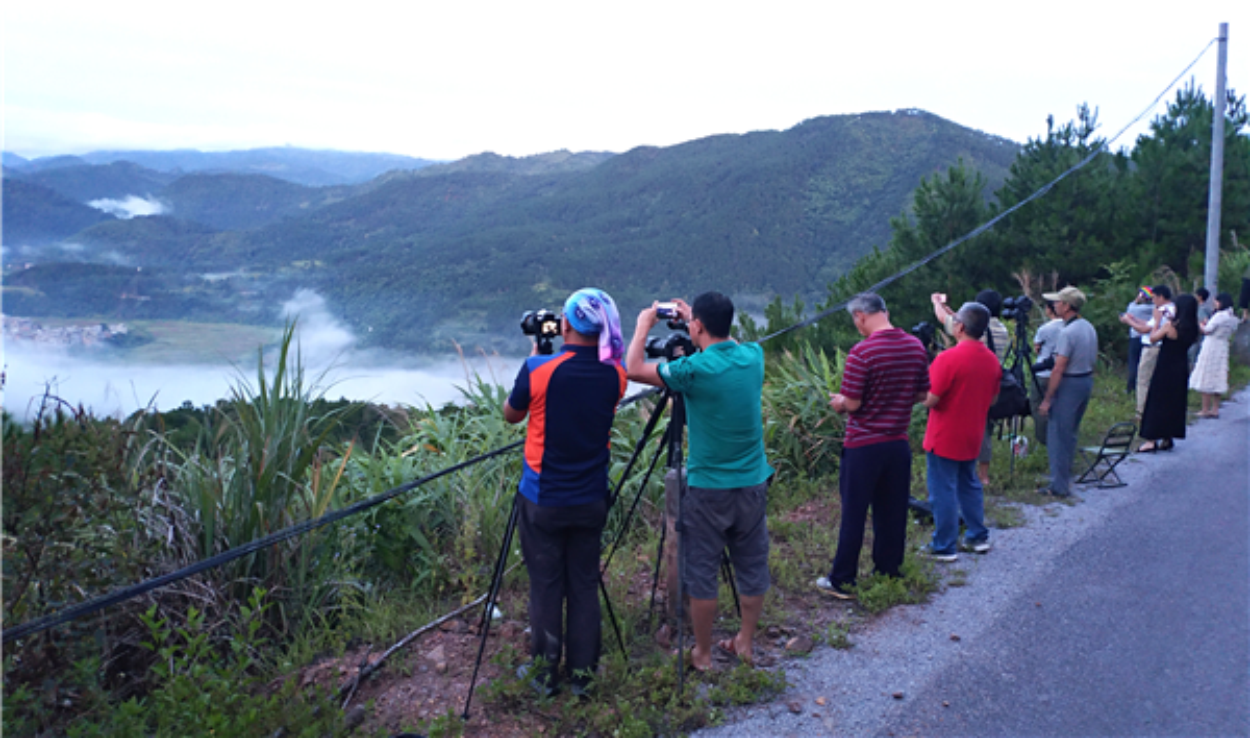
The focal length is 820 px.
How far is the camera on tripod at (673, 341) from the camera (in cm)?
378.1
